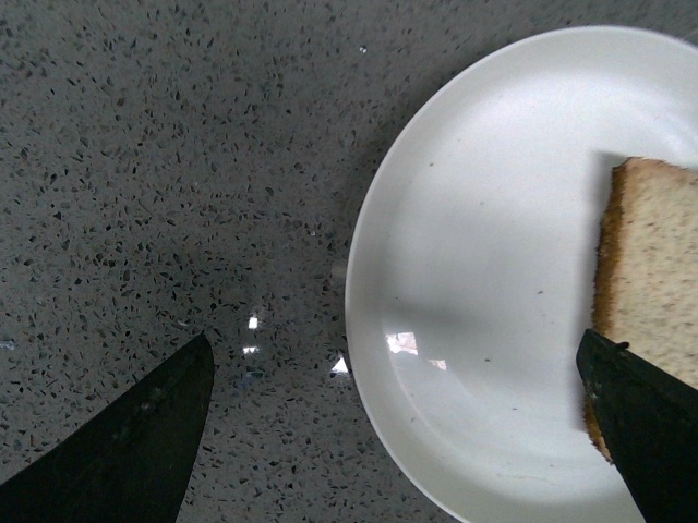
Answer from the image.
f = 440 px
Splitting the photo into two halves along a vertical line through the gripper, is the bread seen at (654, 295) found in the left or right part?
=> Right
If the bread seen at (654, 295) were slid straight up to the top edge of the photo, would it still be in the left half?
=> No
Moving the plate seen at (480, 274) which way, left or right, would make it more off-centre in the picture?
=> Right
